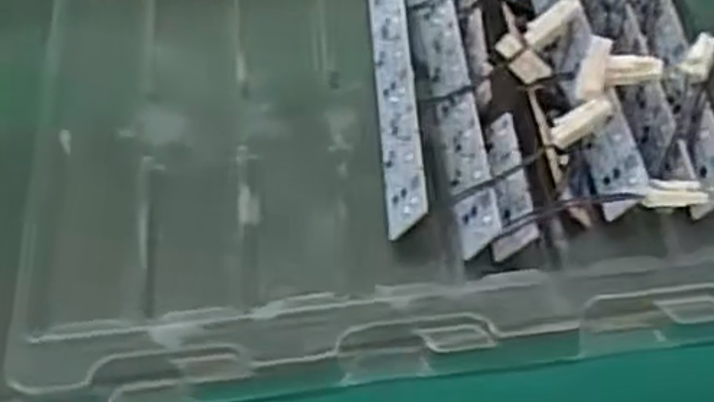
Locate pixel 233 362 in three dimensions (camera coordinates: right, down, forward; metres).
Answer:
(-0.048, 0.062, 0.341)

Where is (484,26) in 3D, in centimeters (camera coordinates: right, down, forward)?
(6.1, -8.2, 42.7)

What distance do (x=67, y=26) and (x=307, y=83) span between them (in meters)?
0.130

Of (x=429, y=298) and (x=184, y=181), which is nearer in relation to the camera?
(x=429, y=298)

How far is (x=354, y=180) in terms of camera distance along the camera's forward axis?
39.5cm

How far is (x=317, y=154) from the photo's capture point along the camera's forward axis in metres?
0.407

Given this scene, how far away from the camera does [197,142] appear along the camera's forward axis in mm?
425

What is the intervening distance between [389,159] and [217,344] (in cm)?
11.4

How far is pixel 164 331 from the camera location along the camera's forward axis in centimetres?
34.6

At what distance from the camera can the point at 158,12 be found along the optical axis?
47.7cm

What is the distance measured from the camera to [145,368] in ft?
1.111

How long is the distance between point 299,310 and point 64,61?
0.193 meters

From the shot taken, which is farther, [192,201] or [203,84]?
[203,84]

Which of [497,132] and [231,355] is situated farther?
[497,132]

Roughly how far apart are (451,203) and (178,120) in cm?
14.2

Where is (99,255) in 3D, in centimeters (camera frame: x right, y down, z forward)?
(-11.4, 2.4, 39.8)

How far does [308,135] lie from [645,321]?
6.82 inches

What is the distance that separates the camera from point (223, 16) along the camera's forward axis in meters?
0.471

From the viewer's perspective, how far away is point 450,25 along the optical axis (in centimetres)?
43.3

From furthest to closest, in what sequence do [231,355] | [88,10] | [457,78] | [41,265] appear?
1. [88,10]
2. [457,78]
3. [41,265]
4. [231,355]

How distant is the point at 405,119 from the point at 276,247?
82mm

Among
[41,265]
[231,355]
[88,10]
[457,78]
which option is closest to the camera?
[231,355]

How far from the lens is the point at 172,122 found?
0.434 metres
